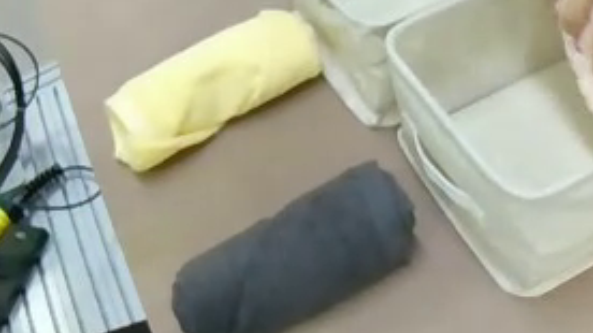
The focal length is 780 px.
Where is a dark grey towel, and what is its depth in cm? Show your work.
Location: (340, 239)
Edge pixels: (182, 328), (407, 199)
Size in the image = √((407 - 182)² + (328 - 199)²) = 259 px
Physical size ≈ 21.0 cm
Distance from the camera = focal length × physical size / size in the image = 780 × 21.0 / 259 = 63.2 cm
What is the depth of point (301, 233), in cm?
61.7
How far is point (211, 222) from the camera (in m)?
0.74
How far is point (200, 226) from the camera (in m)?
0.73
